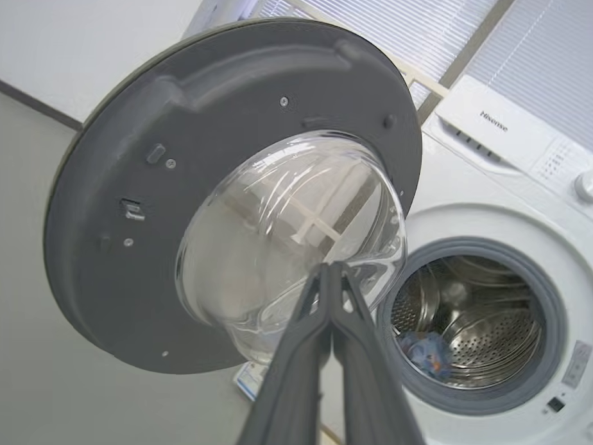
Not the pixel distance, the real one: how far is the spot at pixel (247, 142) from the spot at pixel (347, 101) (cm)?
Straight line: 10.2cm.
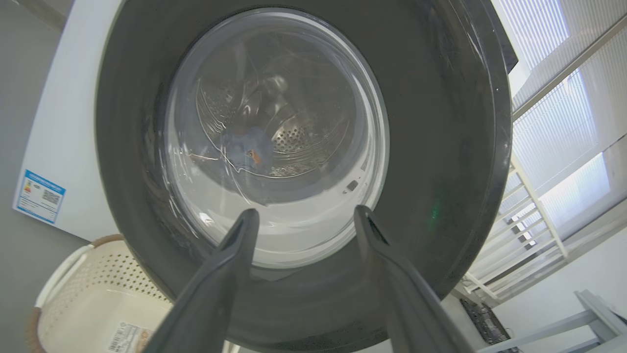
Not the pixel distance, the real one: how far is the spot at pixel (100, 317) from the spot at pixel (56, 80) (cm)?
Straight line: 39.5cm.
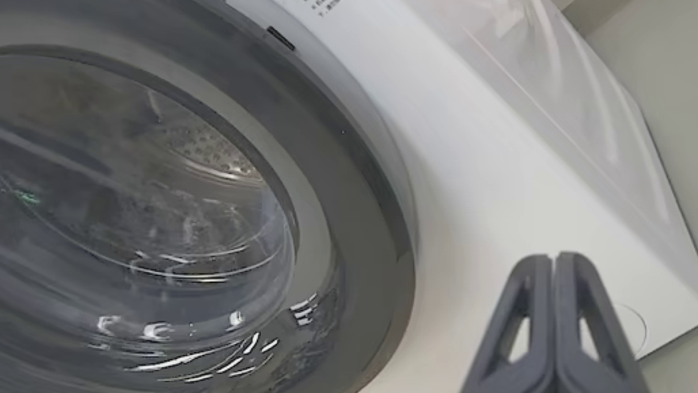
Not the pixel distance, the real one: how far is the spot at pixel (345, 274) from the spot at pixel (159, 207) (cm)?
Straight line: 17.0cm.
